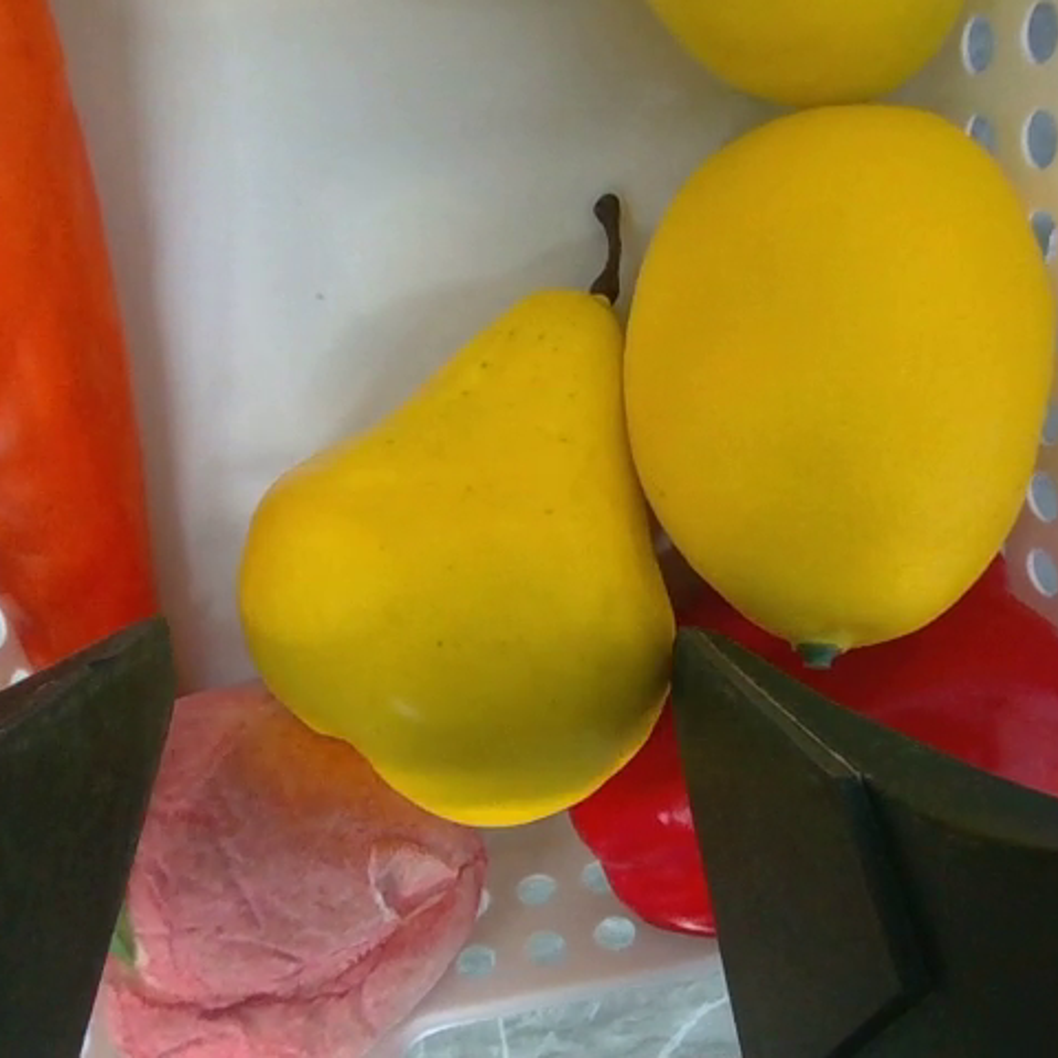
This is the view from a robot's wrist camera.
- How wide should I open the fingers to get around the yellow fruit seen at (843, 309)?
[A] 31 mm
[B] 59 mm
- [B]
